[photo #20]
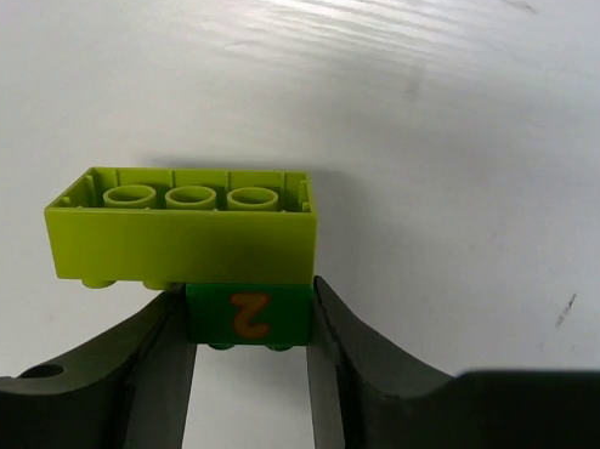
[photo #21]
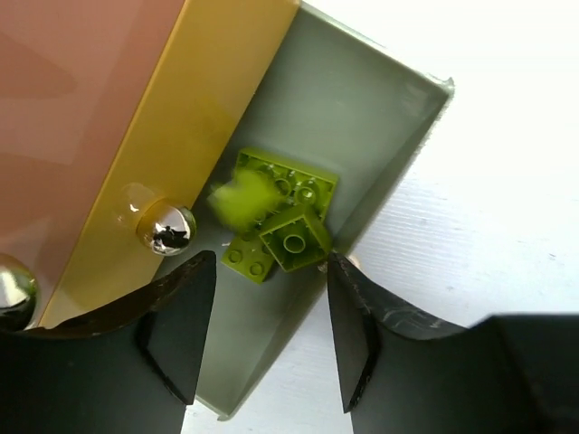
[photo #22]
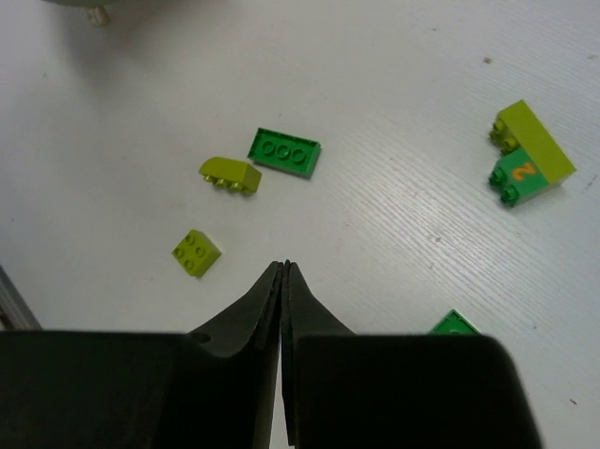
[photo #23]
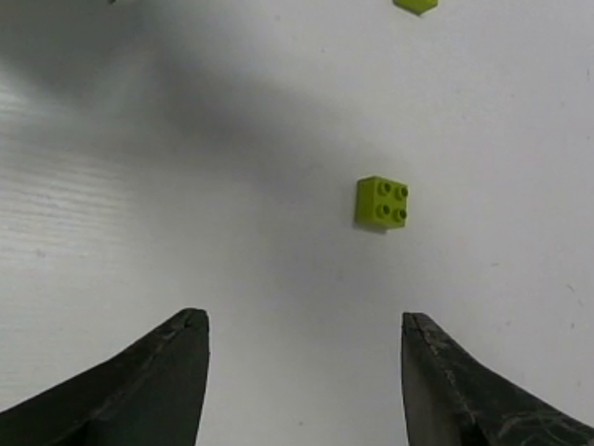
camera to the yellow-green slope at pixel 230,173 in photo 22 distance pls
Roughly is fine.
33 cm
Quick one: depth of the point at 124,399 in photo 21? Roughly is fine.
7 cm
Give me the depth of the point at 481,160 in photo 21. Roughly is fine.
24 cm
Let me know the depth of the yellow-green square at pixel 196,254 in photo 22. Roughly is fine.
34 cm
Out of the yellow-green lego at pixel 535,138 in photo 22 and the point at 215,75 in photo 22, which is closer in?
the yellow-green lego at pixel 535,138 in photo 22
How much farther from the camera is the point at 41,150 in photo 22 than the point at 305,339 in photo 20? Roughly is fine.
34 cm
